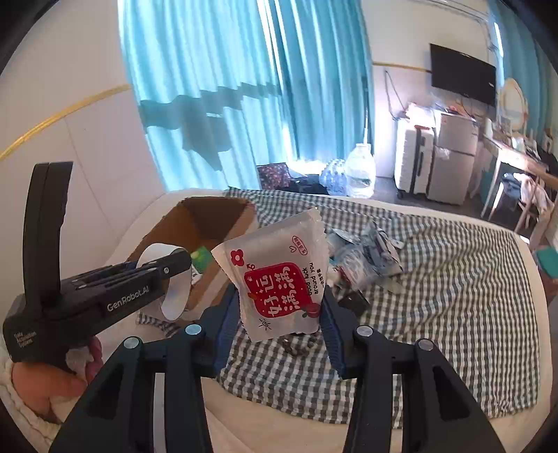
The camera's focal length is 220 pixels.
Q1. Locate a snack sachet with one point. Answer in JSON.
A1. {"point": [279, 279]}

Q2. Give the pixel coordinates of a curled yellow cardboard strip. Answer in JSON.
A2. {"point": null}

